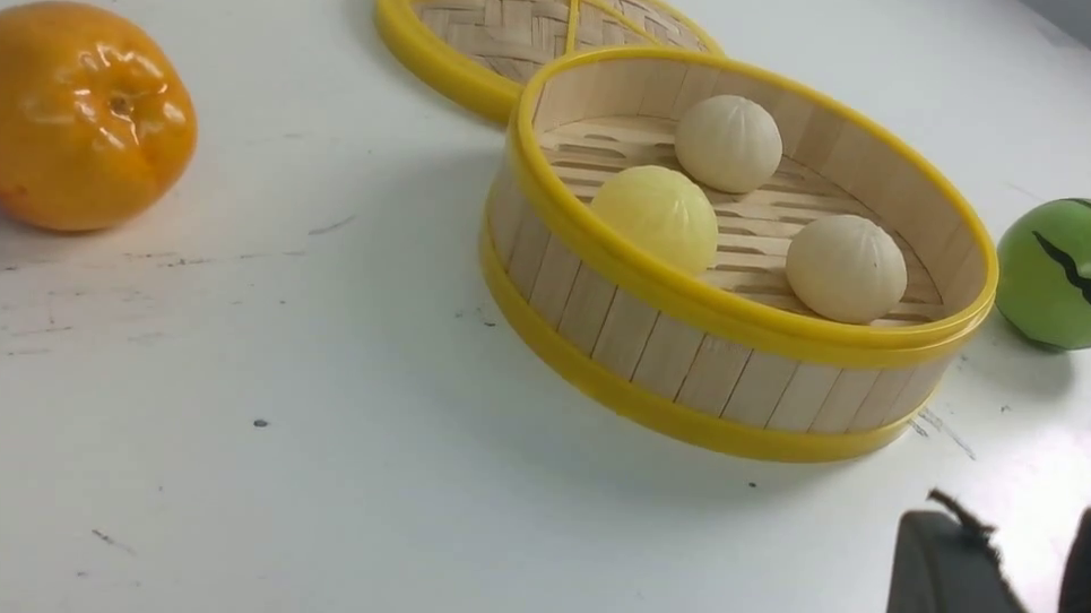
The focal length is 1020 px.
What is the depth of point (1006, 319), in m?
0.53
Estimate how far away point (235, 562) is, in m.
0.29
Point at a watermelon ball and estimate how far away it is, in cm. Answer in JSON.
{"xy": [1075, 252], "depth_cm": 48.5}
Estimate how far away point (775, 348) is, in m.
0.36
